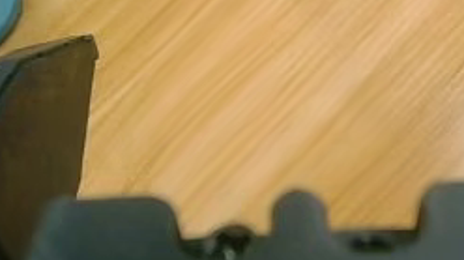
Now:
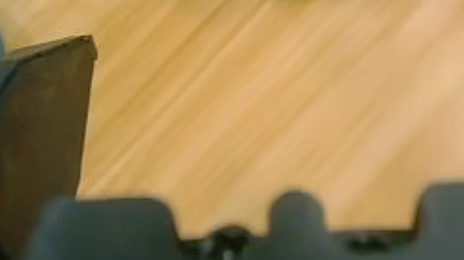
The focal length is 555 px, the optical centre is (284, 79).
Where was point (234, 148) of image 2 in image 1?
[224, 79]
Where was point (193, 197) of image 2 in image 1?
[187, 119]
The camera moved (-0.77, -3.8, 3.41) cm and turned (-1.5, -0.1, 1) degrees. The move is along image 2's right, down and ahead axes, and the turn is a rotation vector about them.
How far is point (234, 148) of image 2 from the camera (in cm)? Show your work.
Same point in image 1: (224, 79)
Lens distortion: small
Corrected for the turn = (224, 79) rotated by (1.5, 0.1, -1) degrees = (225, 66)
Parallax in y = 66 − 148 = -82 px
Pixels from centre = 66 − 79 = -13 px
Depth = (focal length × move down − pixels from centre × move ahead) ÷ parallax = (555 × (-3.8) − (-13) × 3.41) ÷ (-82) = (-2109 − (-44.33)) ÷ (-82) = -2064.67 ÷ (-82) = 25.2 cm
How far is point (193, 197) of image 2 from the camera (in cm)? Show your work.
Same point in image 1: (187, 119)
Lens distortion: small
Corrected for the turn = (187, 119) rotated by (1.5, 0.1, -1) degrees = (189, 106)
Parallax in y = 106 − 197 = -91 px
Pixels from centre = 106 − 79 = 27 px
Depth = (focal length × move down − pixels from centre × move ahead) ÷ parallax = (555 × (-3.8) − 27 × 3.41) ÷ (-91) = (-2109 − 92.07) ÷ (-91) = -2201.07 ÷ (-91) = 24.2 cm
